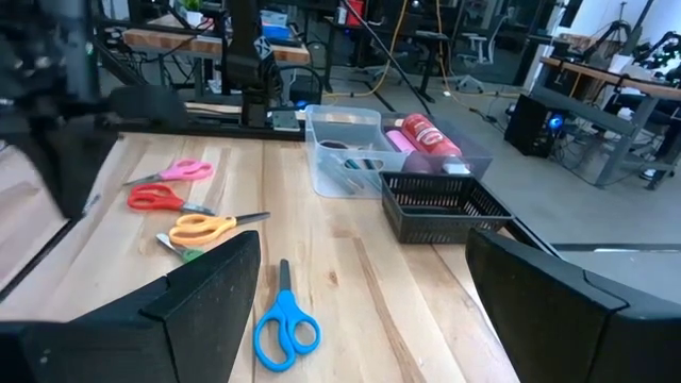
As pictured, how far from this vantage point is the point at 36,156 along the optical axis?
0.267m

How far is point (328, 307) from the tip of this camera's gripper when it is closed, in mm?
250

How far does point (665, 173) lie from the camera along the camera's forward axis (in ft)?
10.395

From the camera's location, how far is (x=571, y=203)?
8.666 ft

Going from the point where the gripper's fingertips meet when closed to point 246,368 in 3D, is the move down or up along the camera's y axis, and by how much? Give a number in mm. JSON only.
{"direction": "down", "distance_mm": 124}

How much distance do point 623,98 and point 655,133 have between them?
0.440 m

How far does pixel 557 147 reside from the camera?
344.3 centimetres

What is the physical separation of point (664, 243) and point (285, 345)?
3.030 metres

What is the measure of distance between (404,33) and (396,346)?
4.677 metres

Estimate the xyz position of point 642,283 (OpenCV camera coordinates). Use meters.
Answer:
(1.672, 0.524, 1.893)

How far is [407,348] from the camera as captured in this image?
12.26 inches

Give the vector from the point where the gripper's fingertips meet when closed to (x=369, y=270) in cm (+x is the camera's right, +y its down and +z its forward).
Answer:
(2.4, 7.4, 28.3)

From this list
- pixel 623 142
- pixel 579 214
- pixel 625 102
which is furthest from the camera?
pixel 625 102

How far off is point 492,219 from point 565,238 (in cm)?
218.1

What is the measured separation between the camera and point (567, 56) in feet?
11.365

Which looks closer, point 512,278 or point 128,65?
point 512,278

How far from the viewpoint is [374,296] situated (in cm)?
36.0

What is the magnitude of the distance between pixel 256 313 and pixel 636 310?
0.305m

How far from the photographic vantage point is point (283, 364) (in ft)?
0.905

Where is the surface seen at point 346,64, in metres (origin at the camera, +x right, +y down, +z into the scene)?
(0.099, -1.824, 5.077)

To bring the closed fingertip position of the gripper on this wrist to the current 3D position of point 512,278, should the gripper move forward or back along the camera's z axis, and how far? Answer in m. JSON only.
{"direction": "back", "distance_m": 0.019}

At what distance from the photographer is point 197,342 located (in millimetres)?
71

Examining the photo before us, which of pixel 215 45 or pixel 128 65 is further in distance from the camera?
pixel 215 45

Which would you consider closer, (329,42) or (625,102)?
(625,102)

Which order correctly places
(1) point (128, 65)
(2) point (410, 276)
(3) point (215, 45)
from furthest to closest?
(3) point (215, 45)
(1) point (128, 65)
(2) point (410, 276)

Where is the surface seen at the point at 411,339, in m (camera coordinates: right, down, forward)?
(0.066, 0.140, 0.320)

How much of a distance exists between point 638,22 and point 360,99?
2.804m
